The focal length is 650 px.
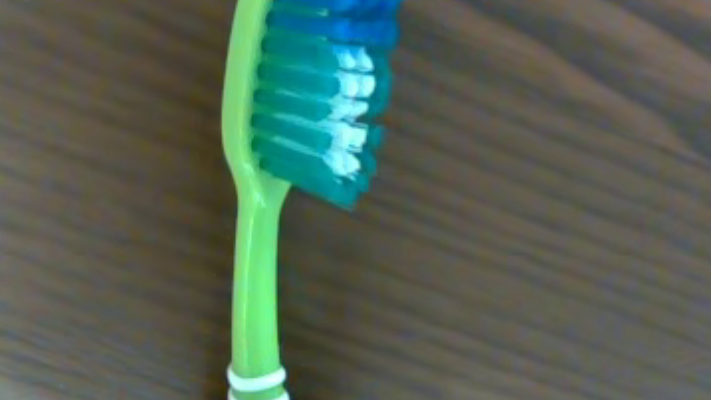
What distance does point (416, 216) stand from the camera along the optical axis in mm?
92

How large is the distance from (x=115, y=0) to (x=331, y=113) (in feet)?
0.098

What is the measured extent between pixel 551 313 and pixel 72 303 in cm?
7.0

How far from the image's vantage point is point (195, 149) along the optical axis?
8.1 cm

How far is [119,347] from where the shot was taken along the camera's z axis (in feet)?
0.278

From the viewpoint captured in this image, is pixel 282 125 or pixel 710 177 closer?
pixel 282 125

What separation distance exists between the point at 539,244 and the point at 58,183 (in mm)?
68

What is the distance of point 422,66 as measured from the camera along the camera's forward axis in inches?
3.43

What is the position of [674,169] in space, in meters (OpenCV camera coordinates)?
(0.045, -0.004, 0.101)

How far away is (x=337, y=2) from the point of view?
7.0 centimetres

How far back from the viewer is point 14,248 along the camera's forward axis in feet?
0.256

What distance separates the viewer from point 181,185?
0.269ft

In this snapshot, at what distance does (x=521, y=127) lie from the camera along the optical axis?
0.305ft

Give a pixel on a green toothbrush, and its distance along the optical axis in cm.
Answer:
(258,272), 8.3 cm

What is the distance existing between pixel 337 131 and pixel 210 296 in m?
0.031

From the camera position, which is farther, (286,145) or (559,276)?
(559,276)

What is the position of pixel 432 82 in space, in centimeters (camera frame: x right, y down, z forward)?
(1.0, -1.5, 8.8)
